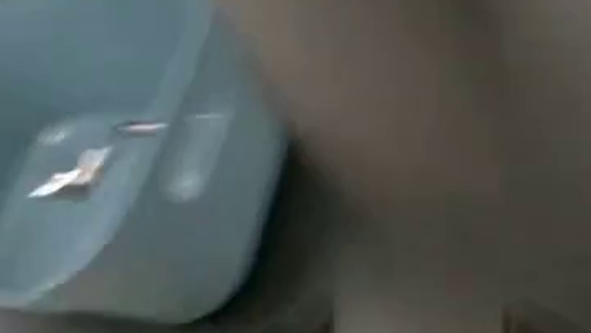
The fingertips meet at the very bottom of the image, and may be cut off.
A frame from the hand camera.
Would a move to the left bring the gripper in line with the blue bin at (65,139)? Return JSON.
=> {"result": true}
how far do the fingers have to go forward to get to the blue bin
Answer in centimetres. Return JSON.
=> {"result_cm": 33.6}
